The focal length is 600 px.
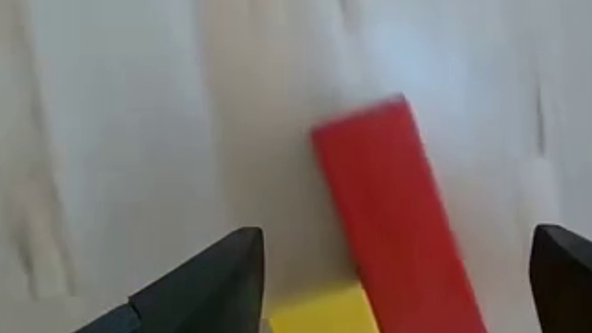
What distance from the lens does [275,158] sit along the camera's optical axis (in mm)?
156

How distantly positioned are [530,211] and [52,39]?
0.133 metres

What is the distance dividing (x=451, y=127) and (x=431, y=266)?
0.037 m

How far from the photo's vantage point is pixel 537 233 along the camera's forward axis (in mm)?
102

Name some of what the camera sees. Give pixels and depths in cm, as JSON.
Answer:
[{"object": "red block", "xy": [400, 246], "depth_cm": 14.5}]

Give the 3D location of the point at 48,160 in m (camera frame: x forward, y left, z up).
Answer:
(0.158, 0.064, 0.002)

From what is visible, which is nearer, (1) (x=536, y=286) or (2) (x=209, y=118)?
(1) (x=536, y=286)

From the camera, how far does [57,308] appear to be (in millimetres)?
160

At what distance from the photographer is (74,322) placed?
0.524 ft

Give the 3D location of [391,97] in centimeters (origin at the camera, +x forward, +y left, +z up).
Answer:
(15.4, -2.5, 1.8)

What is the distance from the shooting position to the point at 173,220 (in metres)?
0.157

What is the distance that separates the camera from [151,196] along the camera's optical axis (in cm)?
15.8

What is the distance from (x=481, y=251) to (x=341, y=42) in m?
0.066

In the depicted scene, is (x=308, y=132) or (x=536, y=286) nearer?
(x=536, y=286)

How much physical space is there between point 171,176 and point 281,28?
1.89 inches

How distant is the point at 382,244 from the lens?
14.5 centimetres

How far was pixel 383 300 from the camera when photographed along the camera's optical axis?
0.145m
